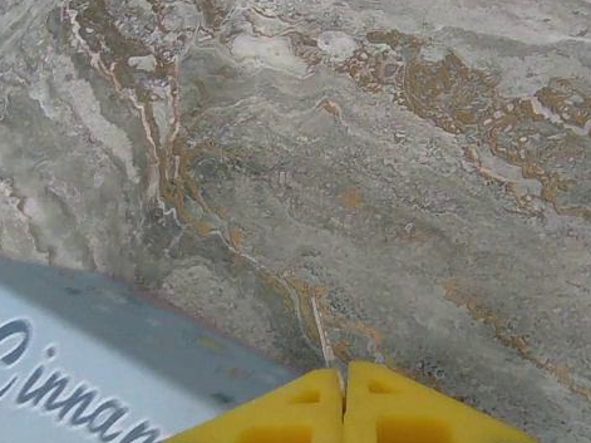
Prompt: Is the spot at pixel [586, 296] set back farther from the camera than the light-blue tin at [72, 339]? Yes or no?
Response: yes

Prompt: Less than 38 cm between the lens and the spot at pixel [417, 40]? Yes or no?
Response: yes

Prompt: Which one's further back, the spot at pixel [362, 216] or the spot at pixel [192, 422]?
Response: Farther: the spot at pixel [362, 216]

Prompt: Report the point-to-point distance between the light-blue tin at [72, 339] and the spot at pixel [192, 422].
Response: Roughly 3.9 cm.

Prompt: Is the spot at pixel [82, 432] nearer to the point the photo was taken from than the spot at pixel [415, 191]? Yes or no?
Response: yes

